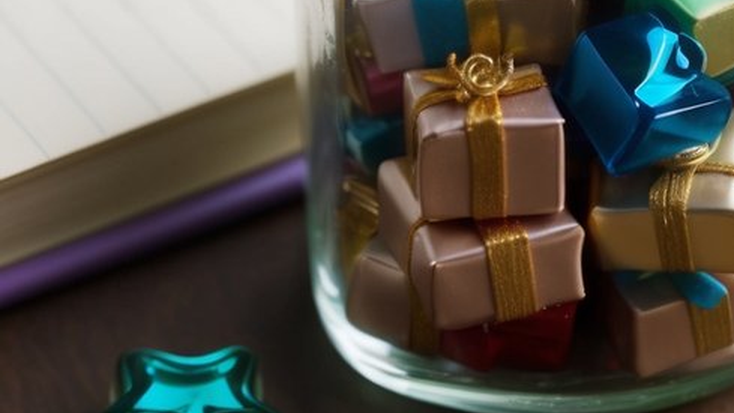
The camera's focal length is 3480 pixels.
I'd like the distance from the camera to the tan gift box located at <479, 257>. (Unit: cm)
about 41 centimeters

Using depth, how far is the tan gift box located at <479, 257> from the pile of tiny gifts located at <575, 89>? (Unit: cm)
about 2 centimeters

